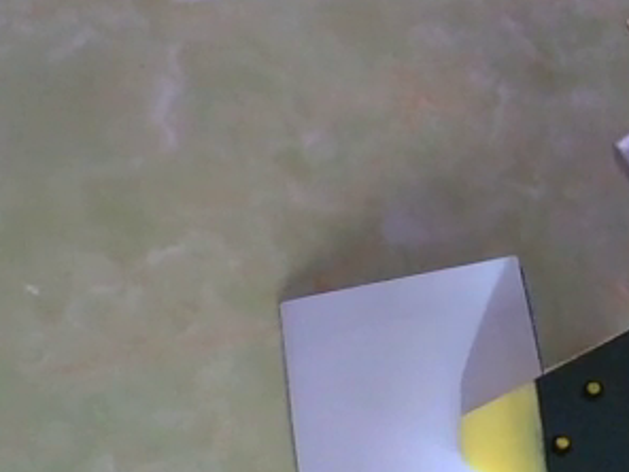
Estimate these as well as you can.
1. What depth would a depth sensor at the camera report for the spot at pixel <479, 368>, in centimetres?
25.9
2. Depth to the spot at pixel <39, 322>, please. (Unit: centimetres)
26.4
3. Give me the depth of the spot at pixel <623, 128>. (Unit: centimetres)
38.4
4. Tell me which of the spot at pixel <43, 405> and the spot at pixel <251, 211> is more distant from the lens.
spot at pixel <251, 211>
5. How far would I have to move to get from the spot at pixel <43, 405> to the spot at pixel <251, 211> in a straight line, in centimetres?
9.5
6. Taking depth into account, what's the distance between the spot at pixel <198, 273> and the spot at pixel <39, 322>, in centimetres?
5.4
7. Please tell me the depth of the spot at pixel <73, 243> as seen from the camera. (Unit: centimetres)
27.4
